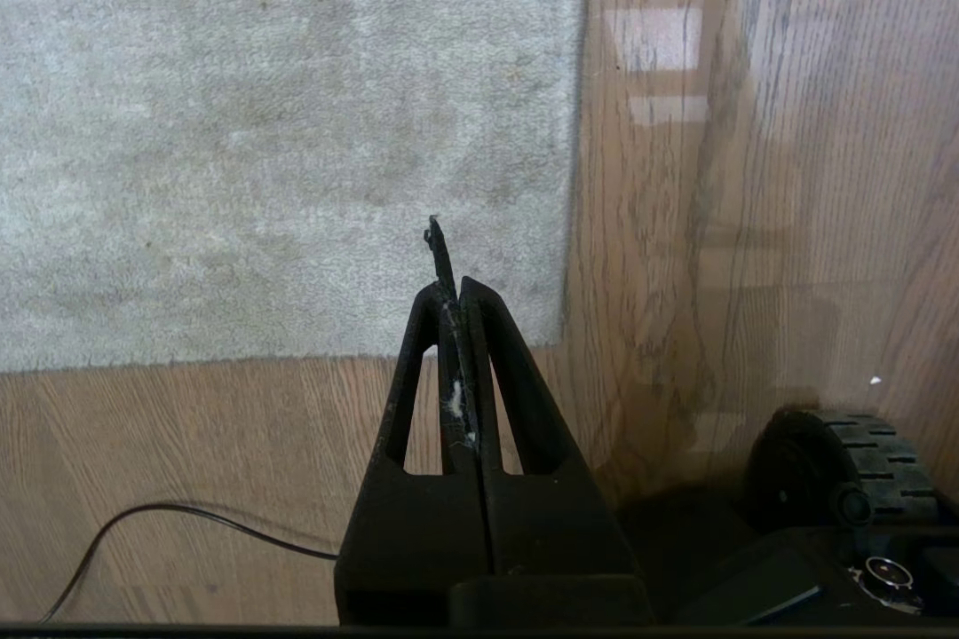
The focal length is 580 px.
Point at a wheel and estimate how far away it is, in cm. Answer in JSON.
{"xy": [830, 455], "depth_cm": 43.5}
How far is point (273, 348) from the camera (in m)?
0.49
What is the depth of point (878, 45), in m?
0.40
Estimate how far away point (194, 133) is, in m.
0.42
